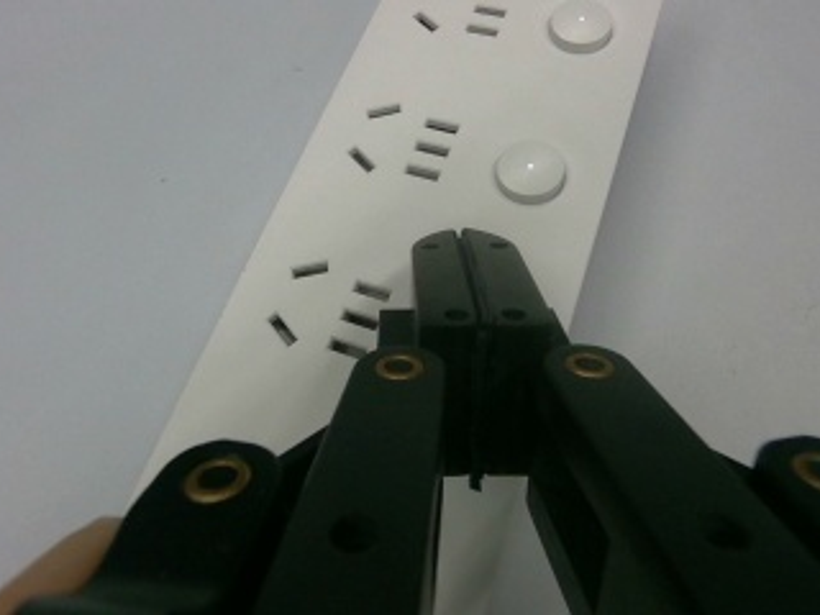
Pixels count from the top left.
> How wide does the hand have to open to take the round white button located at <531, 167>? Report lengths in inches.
0.6
